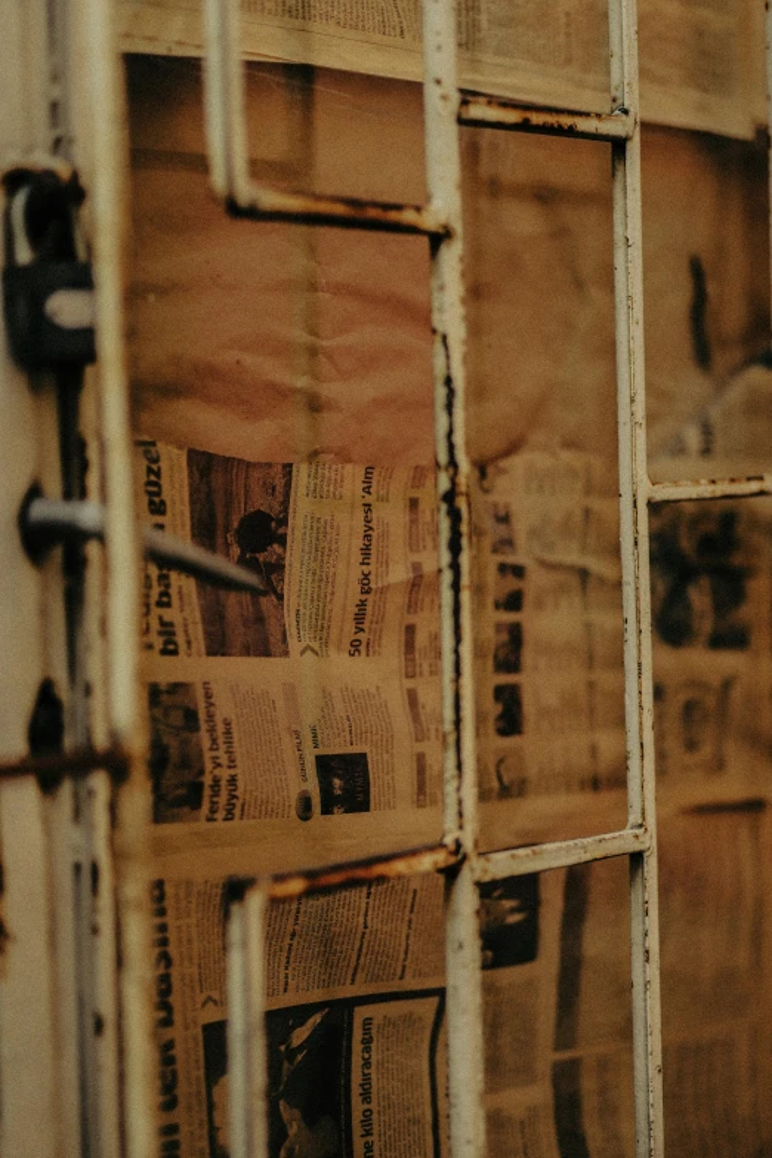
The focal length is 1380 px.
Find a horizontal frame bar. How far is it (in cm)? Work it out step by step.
Position in the image: (450, 861)
Opposite edges: (231, 888), (648, 840)
Span in the image = sqrt((648 - 231)^2 + (888 - 840)^2) = 420 px
Physical span ≈ 24.0 cm
Distance = focal length * physical span / span in the image = 1380 * 24.0 / 420 = 78.9 cm
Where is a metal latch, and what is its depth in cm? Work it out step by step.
Position in the image: (156, 543)
Opposite edges: (19, 513), (265, 587)
Span in the image = sqrt((265 - 19)^2 + (587 - 513)^2) = 257 px
Physical span ≈ 13.5 cm
Distance = focal length * physical span / span in the image = 1380 * 13.5 / 257 = 72.5 cm
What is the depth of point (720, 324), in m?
1.093
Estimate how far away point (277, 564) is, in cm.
92.9
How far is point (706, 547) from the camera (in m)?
1.096
